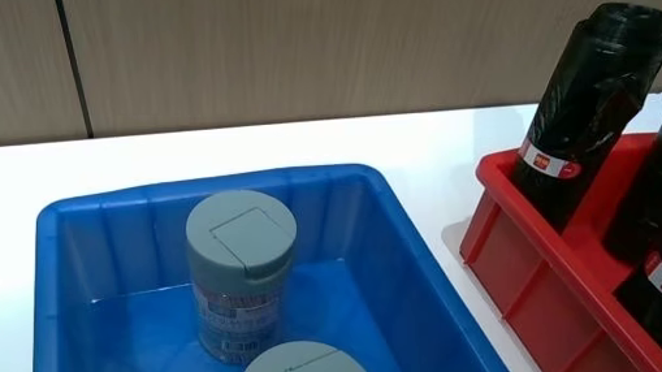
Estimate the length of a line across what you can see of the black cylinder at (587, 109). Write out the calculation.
Physical size ≈ 3.8 cm
Edge pixels: (546, 90), (623, 127)
Size in pixels = √((623 − 546)² + (127 − 90)²) = 85 px
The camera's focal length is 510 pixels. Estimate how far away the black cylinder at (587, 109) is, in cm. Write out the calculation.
Distance = focal length × physical size / size in pixels = 510 × 3.8 / 85 = 22.8 cm
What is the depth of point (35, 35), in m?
0.331
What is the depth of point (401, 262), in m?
0.249
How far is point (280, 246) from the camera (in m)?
0.211
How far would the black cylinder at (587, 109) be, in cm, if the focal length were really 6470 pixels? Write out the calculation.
Distance = focal length × physical size / size in pixels = 6470 × 3.8 / 85 = 289.2 cm
